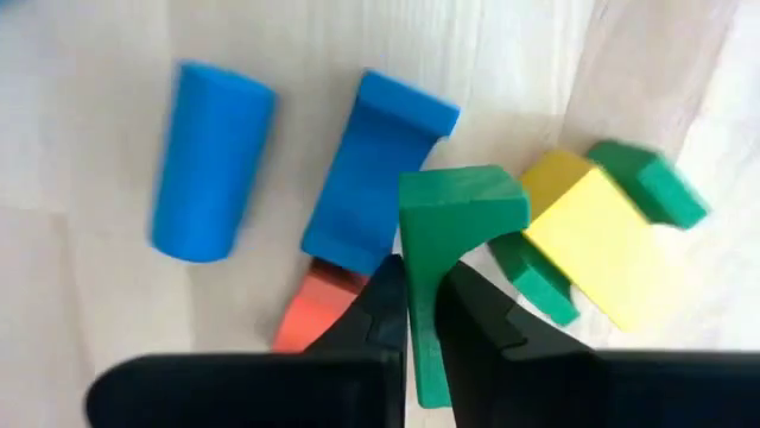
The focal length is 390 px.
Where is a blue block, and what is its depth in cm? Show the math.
Location: (399, 120)
Opposite edges: (338, 265), (413, 89)
Span in pixels = sqrt((413 - 338)^2 + (265 - 89)^2) = 191 px
Real span ≈ 6.0 cm
Depth = focal length * real span / span in pixels = 390 * 6.0 / 191 = 12.3 cm
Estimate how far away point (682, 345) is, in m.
0.174
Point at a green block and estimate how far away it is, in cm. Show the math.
Location: (639, 168)
Opposite edges: (609, 140), (692, 225)
Span in pixels = sqrt((692 - 609)^2 + (225 - 140)^2) = 119 px
Real span ≈ 3.7 cm
Depth = focal length * real span / span in pixels = 390 * 3.7 / 119 = 12.1 cm
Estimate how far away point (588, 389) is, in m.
0.037
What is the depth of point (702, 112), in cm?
13.9
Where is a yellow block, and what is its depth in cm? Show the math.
Location: (589, 231)
Opposite edges: (565, 273), (633, 205)
Span in pixels = sqrt((633 - 565)^2 + (273 - 205)^2) = 96 px
Real span ≈ 3.0 cm
Depth = focal length * real span / span in pixels = 390 * 3.0 / 96 = 12.2 cm
